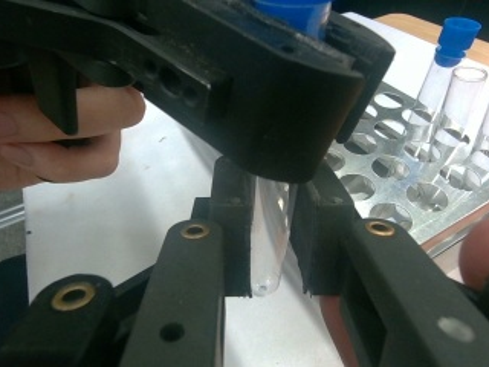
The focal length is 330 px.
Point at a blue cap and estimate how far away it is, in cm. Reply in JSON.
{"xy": [462, 28], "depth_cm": 15.9}
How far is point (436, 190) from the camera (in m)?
0.16
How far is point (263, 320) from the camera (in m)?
0.20
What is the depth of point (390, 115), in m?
0.20
